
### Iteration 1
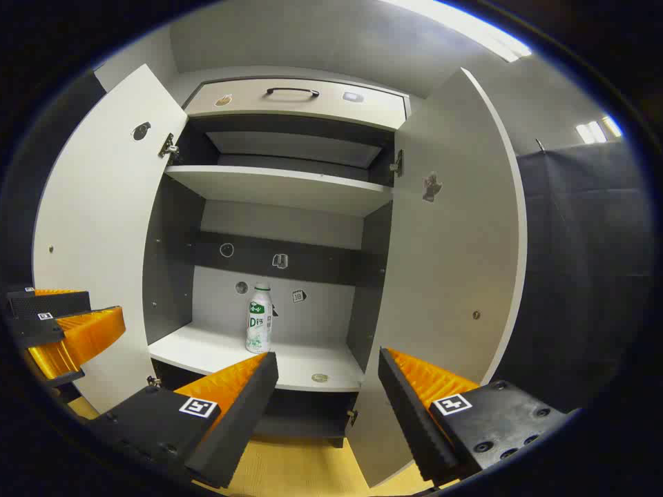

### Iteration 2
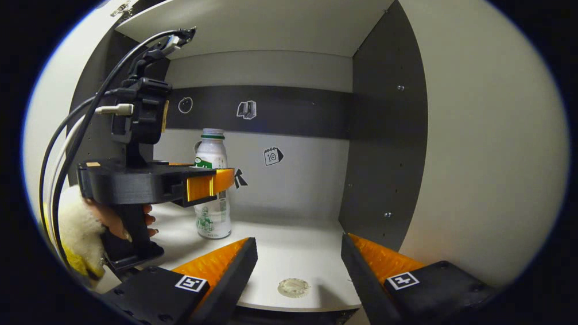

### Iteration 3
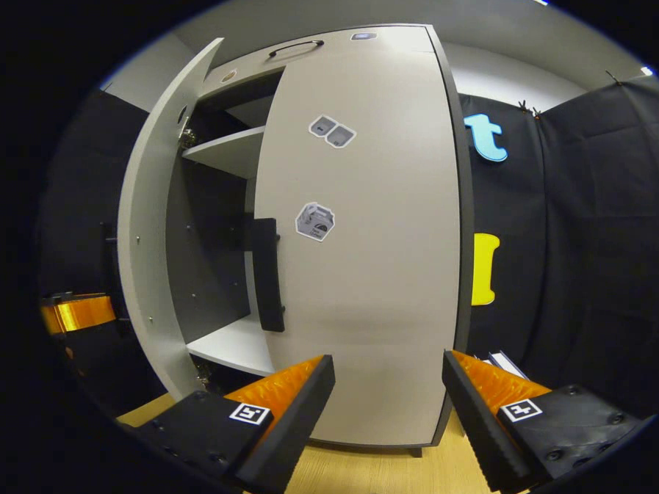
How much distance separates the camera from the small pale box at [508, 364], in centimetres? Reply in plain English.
36.5 cm or so.

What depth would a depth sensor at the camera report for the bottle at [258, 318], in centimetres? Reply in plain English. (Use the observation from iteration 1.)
About 45.5 cm from the camera.

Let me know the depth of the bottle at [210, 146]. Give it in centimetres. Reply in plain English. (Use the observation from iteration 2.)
Looks like 25.7 cm.

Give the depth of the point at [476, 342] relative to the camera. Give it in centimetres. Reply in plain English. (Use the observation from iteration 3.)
Around 76.9 cm.

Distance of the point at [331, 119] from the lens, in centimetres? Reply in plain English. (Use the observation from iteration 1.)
Around 38.5 cm.

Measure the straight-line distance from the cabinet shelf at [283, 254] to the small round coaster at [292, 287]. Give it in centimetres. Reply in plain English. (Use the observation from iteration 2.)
Just about 8.0 cm.

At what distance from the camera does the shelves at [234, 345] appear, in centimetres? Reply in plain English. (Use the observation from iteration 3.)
Approximately 43.2 cm.

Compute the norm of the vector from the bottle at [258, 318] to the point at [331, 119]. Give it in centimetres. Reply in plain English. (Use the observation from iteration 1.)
About 51.6 cm.

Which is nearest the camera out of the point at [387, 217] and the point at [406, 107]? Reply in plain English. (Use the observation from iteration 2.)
The point at [406, 107] is nearer.

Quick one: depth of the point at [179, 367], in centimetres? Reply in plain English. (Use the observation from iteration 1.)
Estimated at 30.6 cm.

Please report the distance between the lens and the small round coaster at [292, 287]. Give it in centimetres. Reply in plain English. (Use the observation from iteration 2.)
Maybe 17.9 cm.

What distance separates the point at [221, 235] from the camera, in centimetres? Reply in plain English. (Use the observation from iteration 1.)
Roughly 57.7 cm.

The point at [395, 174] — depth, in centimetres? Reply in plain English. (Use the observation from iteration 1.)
The depth is 38.5 cm.

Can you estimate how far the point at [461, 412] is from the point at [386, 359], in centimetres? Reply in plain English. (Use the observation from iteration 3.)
They're about 19.5 cm apart.

